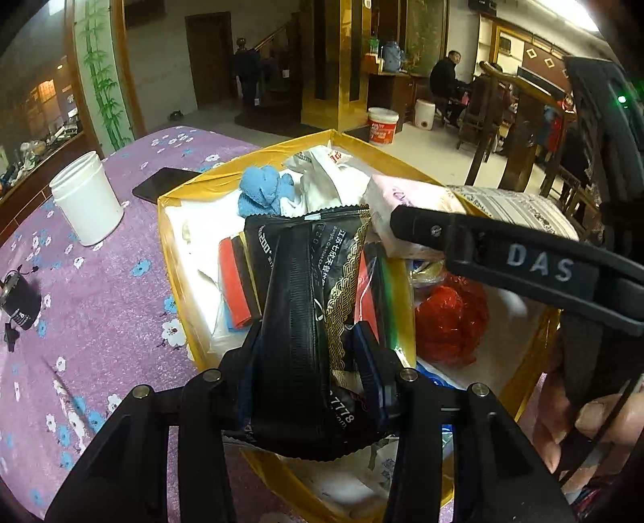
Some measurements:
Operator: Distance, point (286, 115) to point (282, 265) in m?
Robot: about 2.902 m
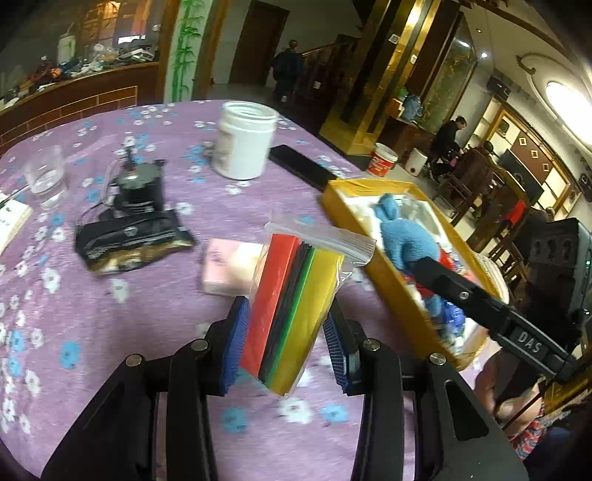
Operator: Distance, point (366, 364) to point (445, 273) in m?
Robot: about 0.085 m
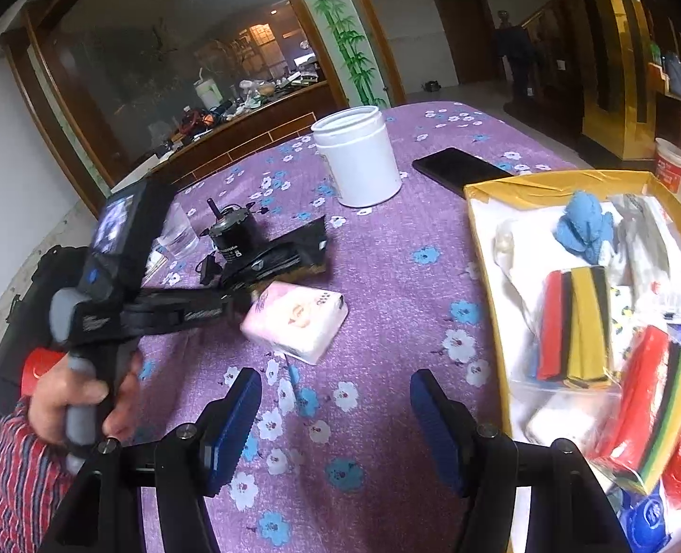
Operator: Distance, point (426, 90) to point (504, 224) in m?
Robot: about 4.693 m
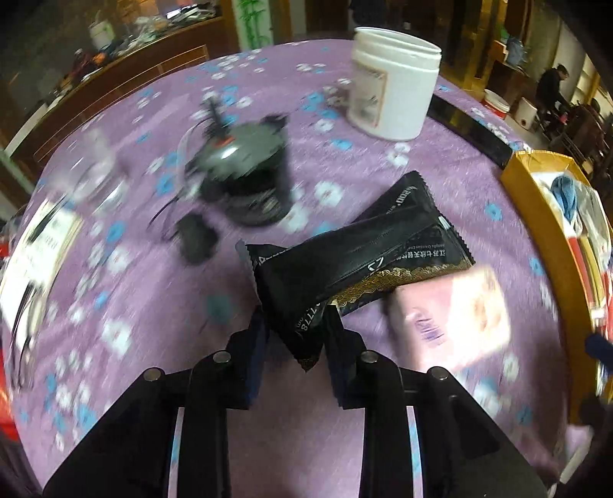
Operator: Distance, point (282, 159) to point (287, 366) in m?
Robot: about 0.120 m
